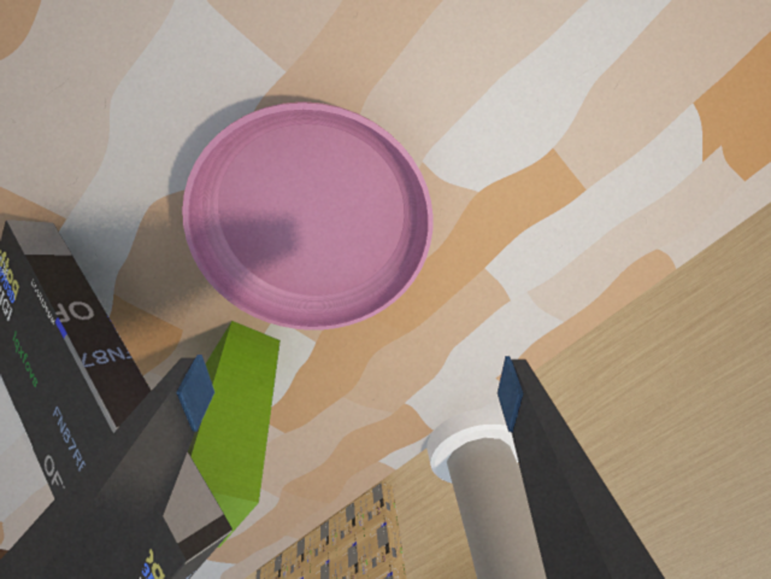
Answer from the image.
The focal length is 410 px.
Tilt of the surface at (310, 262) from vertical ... 90°
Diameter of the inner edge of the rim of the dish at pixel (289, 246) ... 130 millimeters
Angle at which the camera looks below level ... 55°
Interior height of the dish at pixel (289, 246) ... 20 millimeters
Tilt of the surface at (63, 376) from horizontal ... 47°
